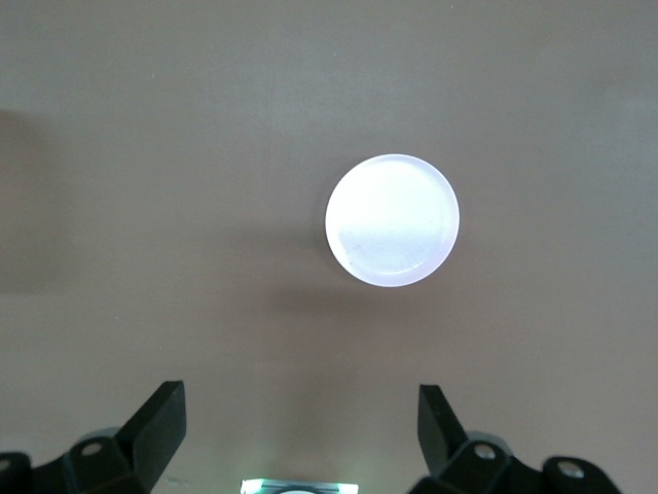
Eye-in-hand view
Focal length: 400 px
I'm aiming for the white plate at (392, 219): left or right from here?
Right, as far as I can tell.
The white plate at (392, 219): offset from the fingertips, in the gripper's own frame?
Shift 4.0 inches to the right, 2.1 inches up and 16.1 inches forward.
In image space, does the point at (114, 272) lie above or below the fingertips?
The point at (114, 272) appears above the fingertips in the shot.
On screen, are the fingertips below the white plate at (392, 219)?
Yes.
